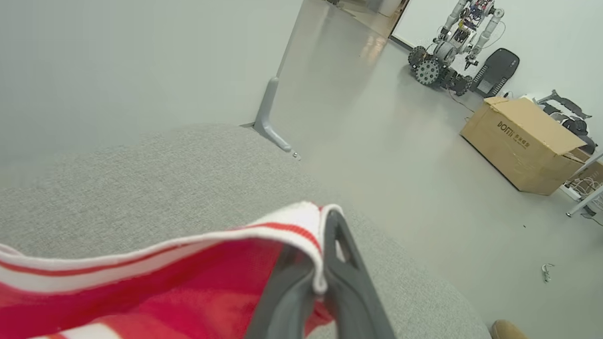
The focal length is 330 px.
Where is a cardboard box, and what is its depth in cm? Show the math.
Location: (529, 146)
Endpoints: (479, 110), (568, 178)
Size in pixels = √((568 - 479)² + (178 - 110)²) = 112 px
Physical size ≈ 62.8 cm
Distance from the camera = focal length · physical size / size in pixels = 330 · 62.8 / 112 = 185.0 cm
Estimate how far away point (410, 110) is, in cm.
207.4
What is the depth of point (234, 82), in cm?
88.1
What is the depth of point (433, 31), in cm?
309.1
